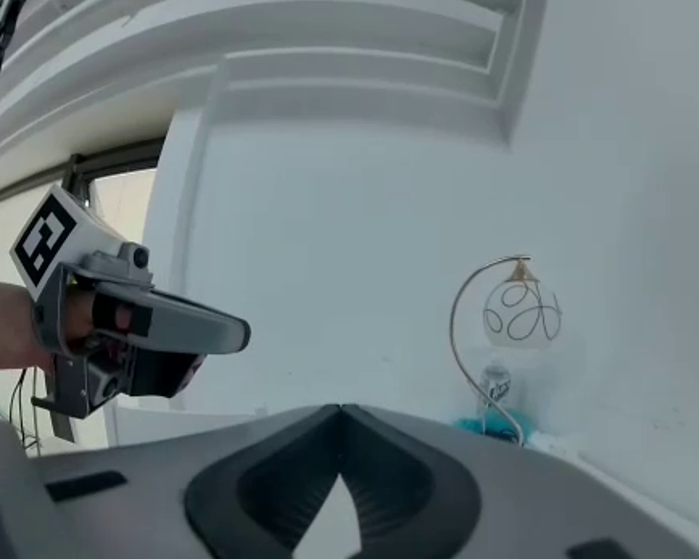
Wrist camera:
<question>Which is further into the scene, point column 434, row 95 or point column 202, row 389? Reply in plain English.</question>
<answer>As for point column 434, row 95 and point column 202, row 389, the farther away is point column 434, row 95.</answer>
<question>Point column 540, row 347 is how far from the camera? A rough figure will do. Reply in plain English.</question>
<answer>Relative to the camera, point column 540, row 347 sits at a depth of 51 cm.</answer>
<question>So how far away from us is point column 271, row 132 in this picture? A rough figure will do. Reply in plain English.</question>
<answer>From the look of it, point column 271, row 132 is 61 cm from the camera.</answer>
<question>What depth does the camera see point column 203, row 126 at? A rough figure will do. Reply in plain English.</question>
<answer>The photo places point column 203, row 126 at a depth of 58 cm.</answer>
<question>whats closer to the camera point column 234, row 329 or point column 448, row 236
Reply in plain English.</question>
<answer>When point column 234, row 329 and point column 448, row 236 are compared by distance to the camera, the closer is point column 234, row 329.</answer>
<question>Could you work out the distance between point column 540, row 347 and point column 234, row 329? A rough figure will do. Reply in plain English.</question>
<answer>In the real scene, point column 540, row 347 and point column 234, row 329 are separated by 68 cm, point to point.</answer>
